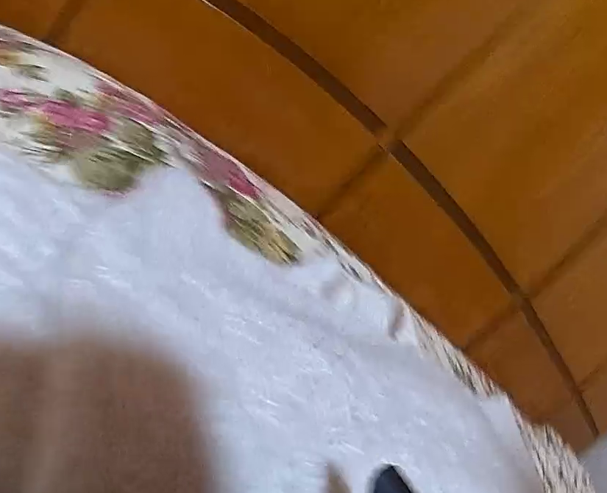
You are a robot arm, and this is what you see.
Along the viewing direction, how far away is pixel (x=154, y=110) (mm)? I'd say 387 millimeters.
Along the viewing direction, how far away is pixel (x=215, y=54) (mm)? I'd say 483 millimeters.
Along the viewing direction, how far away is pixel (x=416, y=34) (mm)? I'd say 503 millimeters.
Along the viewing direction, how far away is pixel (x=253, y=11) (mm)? I'd say 467 millimeters.
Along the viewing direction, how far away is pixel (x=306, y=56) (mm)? I'd say 501 millimeters.
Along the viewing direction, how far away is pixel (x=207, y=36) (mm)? I'd say 472 millimeters.
